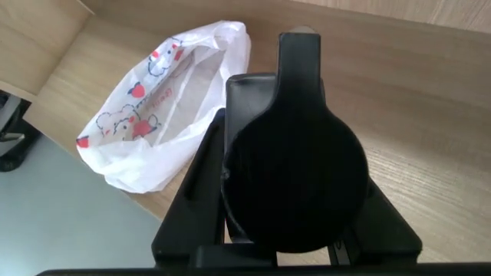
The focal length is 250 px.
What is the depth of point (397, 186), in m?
0.334
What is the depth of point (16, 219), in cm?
142.7
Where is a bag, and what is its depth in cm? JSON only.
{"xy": [139, 140], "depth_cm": 46.5}
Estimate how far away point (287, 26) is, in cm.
47.5
